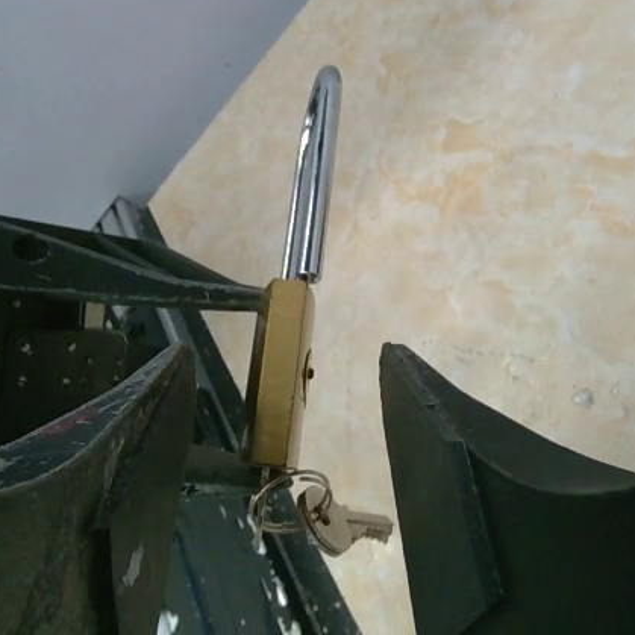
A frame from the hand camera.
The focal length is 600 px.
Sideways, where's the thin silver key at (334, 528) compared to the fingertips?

11mm right.

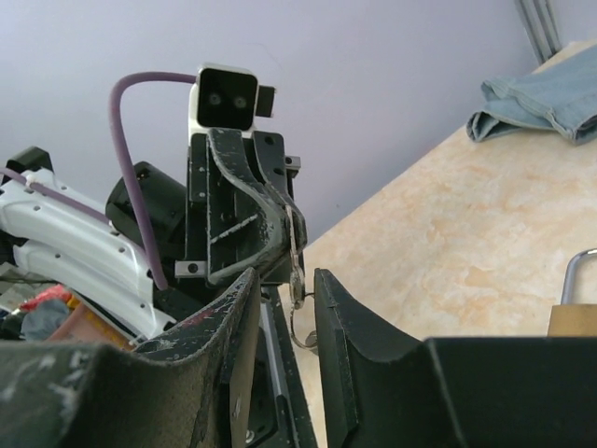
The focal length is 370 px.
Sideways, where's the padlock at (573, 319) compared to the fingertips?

225mm right.

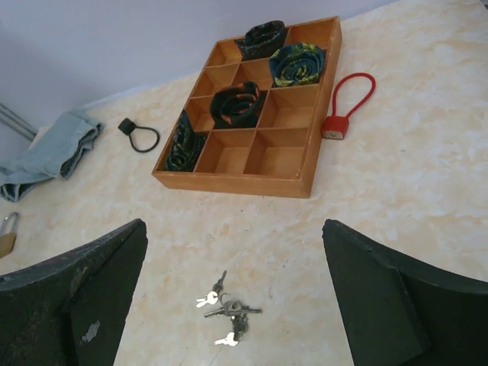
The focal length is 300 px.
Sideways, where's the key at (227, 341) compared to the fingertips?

16mm left.

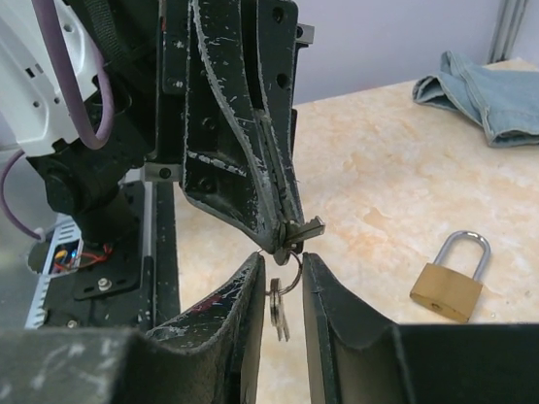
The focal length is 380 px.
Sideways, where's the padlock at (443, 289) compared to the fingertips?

146mm right.

